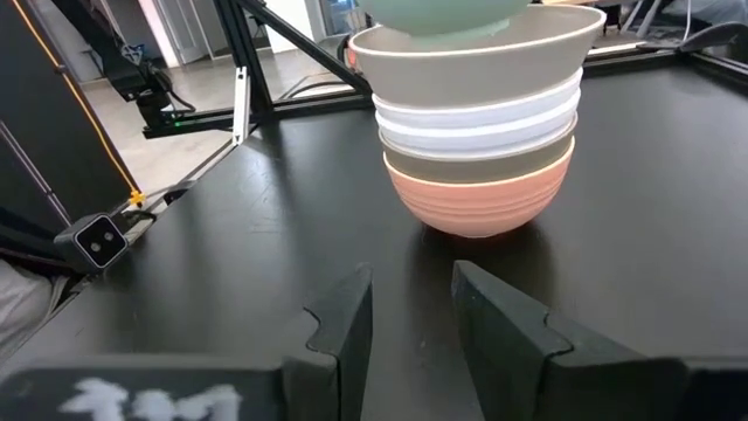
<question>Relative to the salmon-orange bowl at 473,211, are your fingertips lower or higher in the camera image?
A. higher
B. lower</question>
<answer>B. lower</answer>
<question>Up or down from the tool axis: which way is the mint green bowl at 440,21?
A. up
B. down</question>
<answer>A. up</answer>
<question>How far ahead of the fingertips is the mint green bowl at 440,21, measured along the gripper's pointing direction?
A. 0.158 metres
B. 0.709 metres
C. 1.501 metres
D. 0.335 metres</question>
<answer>A. 0.158 metres</answer>
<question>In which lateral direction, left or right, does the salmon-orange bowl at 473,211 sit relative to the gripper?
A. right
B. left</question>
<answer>A. right</answer>
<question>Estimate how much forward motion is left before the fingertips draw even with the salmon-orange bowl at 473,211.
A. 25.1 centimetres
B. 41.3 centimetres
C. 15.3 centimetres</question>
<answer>C. 15.3 centimetres</answer>
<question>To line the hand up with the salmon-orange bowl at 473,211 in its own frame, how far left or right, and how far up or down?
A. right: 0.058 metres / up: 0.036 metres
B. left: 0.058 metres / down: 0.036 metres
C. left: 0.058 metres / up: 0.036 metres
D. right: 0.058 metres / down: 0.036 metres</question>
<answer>D. right: 0.058 metres / down: 0.036 metres</answer>
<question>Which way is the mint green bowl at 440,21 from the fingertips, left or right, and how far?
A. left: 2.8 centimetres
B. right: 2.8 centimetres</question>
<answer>B. right: 2.8 centimetres</answer>
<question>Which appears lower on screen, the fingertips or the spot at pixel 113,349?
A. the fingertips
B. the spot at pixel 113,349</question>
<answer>B. the spot at pixel 113,349</answer>
